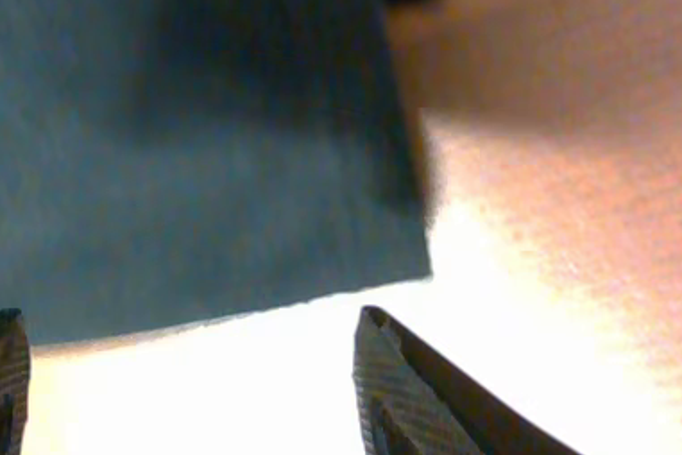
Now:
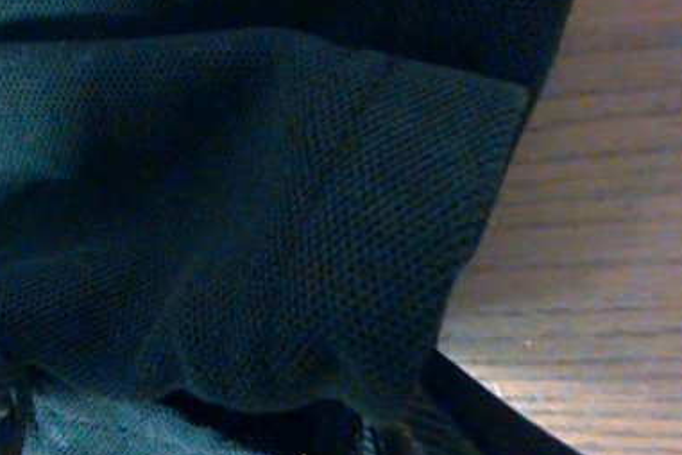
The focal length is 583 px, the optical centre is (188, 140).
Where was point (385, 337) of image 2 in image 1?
on the gripper
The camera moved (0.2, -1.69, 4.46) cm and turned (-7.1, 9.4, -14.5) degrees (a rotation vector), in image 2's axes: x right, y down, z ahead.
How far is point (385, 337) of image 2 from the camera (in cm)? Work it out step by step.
In image 1: it moves with the camera, so can't triangulate
Depth by eye ~ 6.0 cm
